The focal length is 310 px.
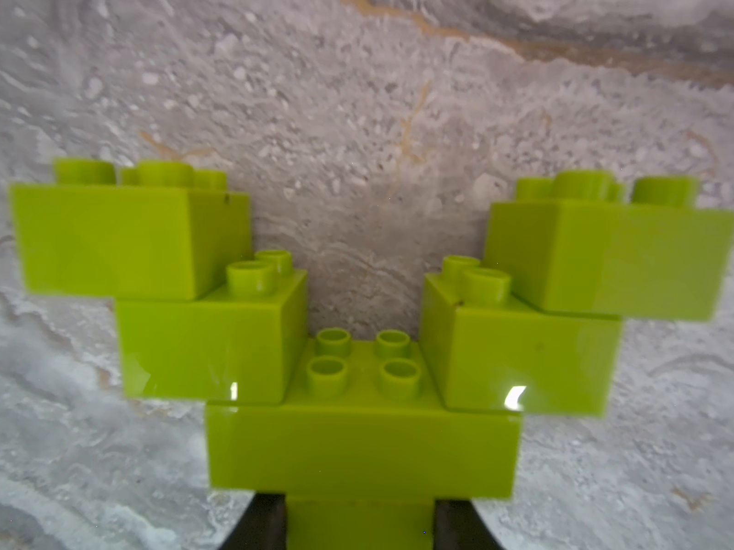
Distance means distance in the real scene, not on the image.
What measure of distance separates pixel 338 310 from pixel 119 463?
0.089 m

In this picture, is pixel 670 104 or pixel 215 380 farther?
pixel 670 104

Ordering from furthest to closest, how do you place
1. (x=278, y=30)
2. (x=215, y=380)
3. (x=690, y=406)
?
(x=690, y=406), (x=278, y=30), (x=215, y=380)

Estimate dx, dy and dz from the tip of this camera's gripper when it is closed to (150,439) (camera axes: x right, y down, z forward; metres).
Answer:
(-0.068, 0.002, 0.004)

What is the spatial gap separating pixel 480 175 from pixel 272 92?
0.063 m

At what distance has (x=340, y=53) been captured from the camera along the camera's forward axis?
0.273ft

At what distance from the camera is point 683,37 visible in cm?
8.8

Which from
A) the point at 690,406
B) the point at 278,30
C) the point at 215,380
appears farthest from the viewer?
the point at 690,406

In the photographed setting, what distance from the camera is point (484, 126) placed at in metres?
0.089

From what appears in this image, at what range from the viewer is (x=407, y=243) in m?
0.094

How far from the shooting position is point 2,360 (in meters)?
0.092

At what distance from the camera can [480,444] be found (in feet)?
0.210

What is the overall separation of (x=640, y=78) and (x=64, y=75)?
16.0 cm

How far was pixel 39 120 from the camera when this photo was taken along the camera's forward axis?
81 millimetres

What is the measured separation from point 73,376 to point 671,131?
0.637ft

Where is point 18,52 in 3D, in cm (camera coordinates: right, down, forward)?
(-9.4, -5.6, 7.8)

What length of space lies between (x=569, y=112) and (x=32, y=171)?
15.4cm

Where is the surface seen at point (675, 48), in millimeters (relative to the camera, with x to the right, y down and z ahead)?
(85, -59, 88)

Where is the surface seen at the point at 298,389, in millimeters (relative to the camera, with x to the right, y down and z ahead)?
(-15, 23, 67)

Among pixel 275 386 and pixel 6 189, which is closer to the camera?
pixel 275 386

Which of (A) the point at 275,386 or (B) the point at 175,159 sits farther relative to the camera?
(B) the point at 175,159

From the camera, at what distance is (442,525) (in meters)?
0.064

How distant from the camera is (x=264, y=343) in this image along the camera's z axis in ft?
0.196

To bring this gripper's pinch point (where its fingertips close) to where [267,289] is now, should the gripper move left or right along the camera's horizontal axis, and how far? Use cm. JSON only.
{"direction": "left", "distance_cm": 1.7}

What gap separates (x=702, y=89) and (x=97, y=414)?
0.205m

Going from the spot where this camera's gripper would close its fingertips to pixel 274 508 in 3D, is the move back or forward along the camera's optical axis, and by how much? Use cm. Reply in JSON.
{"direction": "back", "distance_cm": 3.0}

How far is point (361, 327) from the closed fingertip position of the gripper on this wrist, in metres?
0.034
